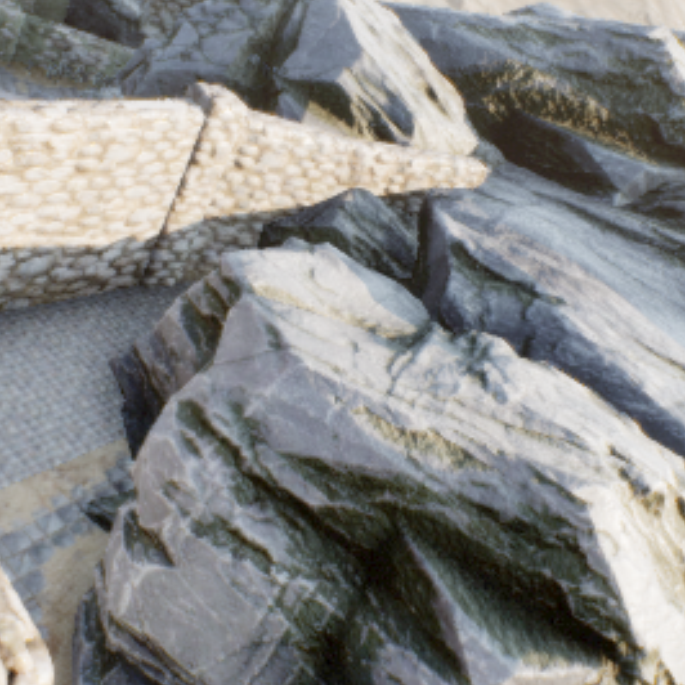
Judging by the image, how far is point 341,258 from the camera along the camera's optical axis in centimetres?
1215

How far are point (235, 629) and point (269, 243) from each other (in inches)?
300

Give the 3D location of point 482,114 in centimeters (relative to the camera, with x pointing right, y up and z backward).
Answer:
(321, 524, -1809)

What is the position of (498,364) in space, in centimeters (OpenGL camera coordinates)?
(170, -19, -894)

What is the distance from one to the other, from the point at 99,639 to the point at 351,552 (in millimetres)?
2443

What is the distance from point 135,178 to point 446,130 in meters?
6.92

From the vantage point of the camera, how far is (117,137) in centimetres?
1051

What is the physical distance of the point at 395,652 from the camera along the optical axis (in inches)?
265

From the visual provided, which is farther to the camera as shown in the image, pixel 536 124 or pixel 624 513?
pixel 536 124

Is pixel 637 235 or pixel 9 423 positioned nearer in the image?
pixel 9 423

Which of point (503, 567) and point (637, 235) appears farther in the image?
point (637, 235)

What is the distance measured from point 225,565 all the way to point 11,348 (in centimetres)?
504

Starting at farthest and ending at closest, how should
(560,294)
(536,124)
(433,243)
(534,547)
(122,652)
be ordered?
(536,124) → (433,243) → (560,294) → (122,652) → (534,547)

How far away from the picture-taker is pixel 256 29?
15475 millimetres

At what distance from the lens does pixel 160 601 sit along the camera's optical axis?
7293 millimetres

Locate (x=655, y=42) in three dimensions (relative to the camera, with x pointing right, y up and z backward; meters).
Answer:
(7.12, 6.85, -17.71)

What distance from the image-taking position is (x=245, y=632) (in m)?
7.22

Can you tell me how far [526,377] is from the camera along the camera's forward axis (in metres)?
8.89

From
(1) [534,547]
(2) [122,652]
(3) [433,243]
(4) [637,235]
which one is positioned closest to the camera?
(1) [534,547]

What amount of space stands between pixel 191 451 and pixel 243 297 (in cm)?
224

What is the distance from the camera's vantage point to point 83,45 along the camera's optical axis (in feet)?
59.6

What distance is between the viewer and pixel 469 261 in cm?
1215

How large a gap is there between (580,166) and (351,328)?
952 centimetres
